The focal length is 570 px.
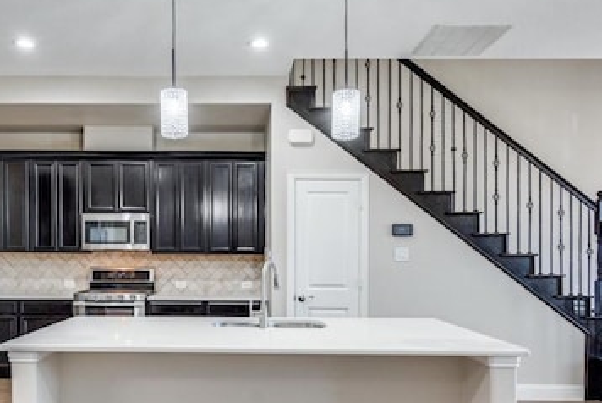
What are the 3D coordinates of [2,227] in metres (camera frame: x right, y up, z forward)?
(-3.21, -0.28, 5.86)

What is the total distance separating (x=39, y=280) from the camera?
6146 mm

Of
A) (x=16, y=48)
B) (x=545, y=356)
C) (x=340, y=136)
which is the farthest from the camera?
(x=545, y=356)

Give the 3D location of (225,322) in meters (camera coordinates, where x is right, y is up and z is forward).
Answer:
(-0.46, -0.73, 3.36)

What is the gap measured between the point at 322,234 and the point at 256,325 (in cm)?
215

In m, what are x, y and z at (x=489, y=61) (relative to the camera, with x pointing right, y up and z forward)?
(1.97, 1.46, 6.51)

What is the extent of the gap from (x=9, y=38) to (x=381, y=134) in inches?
139

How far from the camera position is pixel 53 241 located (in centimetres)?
587

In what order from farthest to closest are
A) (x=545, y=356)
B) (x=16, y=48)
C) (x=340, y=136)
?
1. (x=545, y=356)
2. (x=16, y=48)
3. (x=340, y=136)

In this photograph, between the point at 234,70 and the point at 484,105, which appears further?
the point at 484,105

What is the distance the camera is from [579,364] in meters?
5.35

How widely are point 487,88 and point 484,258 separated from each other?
2.07 meters

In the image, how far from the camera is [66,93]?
17.3 ft

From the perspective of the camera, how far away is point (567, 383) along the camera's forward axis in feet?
17.5

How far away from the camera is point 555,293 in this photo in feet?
17.9

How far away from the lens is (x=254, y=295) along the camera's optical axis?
245 inches

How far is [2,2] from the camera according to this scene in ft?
12.1

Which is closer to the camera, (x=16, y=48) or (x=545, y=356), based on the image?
(x=16, y=48)

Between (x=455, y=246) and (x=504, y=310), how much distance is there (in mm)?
728

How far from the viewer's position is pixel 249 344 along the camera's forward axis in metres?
2.57

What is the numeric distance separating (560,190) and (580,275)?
88 centimetres

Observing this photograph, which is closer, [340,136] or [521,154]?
[340,136]

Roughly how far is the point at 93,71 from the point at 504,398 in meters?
4.27
